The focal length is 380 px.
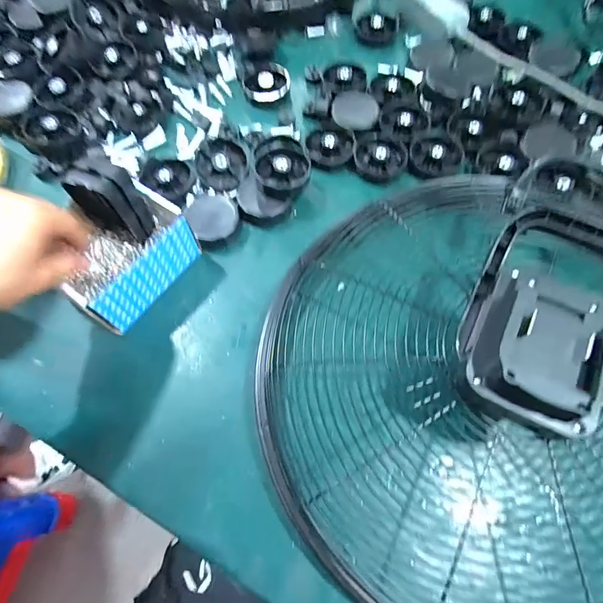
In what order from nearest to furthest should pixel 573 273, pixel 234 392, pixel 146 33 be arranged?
pixel 573 273, pixel 234 392, pixel 146 33

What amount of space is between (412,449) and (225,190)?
0.363 meters

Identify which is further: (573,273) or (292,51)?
(292,51)

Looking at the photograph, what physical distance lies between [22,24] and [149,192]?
44.8 cm

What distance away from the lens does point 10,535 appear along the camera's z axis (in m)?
0.830

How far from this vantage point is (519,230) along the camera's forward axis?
1.065 feet

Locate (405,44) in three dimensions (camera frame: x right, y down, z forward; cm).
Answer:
(16.0, -39.6, 57.9)

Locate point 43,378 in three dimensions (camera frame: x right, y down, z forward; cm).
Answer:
(-26.5, 7.9, 38.6)

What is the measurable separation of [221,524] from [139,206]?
1.034ft

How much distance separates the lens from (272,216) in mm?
449

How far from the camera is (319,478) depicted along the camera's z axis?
0.344 meters

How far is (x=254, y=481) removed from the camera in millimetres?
344

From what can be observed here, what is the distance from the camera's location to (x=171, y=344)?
0.402 m

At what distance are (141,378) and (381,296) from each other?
0.865ft

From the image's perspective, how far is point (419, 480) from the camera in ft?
1.124

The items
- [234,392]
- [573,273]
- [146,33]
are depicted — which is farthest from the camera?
[146,33]

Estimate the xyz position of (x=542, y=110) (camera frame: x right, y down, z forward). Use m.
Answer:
(0.320, -0.253, 0.499)

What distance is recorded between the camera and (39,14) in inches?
22.12

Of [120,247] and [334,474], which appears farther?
[120,247]

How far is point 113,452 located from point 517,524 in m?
0.367

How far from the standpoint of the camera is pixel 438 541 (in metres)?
0.318

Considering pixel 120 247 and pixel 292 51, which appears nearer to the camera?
pixel 120 247

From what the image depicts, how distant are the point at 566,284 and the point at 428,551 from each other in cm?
24.5
